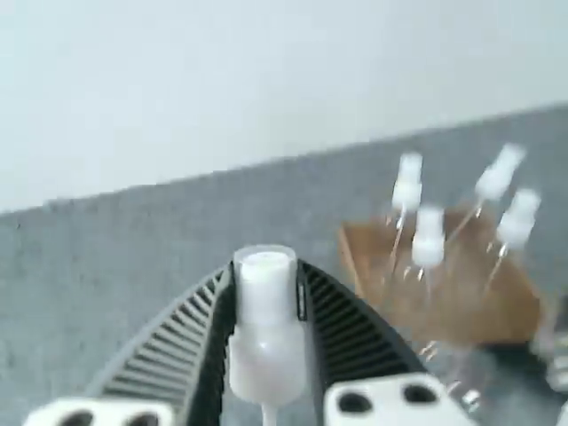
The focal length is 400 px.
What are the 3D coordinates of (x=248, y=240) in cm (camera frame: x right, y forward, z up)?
(-3.8, 44.4, -2.7)

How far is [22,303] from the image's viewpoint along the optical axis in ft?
1.282

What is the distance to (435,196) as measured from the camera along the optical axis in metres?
0.494

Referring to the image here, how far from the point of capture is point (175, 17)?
41.3cm

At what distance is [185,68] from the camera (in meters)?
0.456

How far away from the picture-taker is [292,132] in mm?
546

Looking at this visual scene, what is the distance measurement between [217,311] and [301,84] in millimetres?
440

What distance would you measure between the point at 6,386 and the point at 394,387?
1.285 ft

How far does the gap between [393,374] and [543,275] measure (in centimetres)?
41.7

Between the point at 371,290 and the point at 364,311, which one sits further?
the point at 371,290

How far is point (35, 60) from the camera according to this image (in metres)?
0.420

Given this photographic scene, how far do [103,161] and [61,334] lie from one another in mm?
236

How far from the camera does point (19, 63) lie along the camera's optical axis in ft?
1.372

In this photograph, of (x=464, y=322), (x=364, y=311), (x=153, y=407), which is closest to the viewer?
(x=153, y=407)

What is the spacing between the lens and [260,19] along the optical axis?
1.421 feet

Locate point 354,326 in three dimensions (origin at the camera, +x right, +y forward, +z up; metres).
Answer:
(0.017, 0.098, -0.027)

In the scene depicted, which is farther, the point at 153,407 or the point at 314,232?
the point at 314,232

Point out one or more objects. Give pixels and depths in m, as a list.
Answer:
- box (443, 297): 0.411 m
